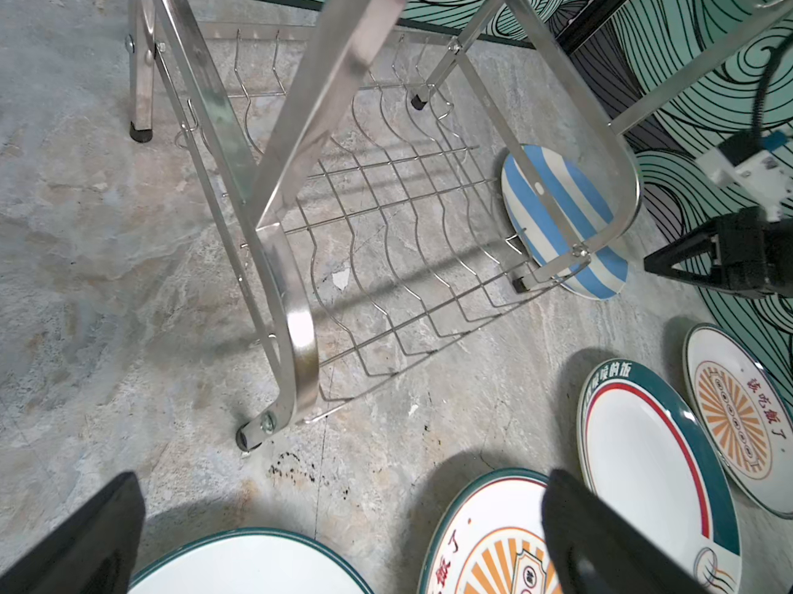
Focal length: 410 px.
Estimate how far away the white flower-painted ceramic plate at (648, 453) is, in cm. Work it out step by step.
Actual span ~ 19.5 cm
Edge pixels: (583, 396), (738, 532)
Span in pixels = sqrt((738 - 583)**2 + (532 - 396)**2) = 206 px
Depth = focal length * actual span / span in pixels = 410 * 19.5 / 206 = 38.8 cm
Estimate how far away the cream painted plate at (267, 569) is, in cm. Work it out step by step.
Actual span ~ 11.1 cm
Edge pixels: (146, 568), (353, 568)
Span in pixels = 353 - 146 = 207 px
Depth = focal length * actual span / span in pixels = 410 * 11.1 / 207 = 22.0 cm
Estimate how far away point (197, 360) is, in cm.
27.3
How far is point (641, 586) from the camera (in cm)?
6.5
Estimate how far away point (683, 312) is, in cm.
55.5
